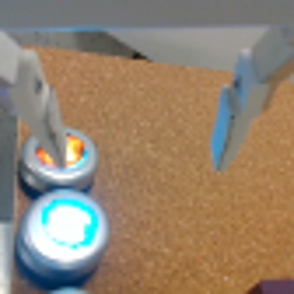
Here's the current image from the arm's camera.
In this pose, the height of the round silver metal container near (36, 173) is 39 millimeters.
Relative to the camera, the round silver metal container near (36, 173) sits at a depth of 309 millimeters.
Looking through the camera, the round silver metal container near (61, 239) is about 270 millimeters away.
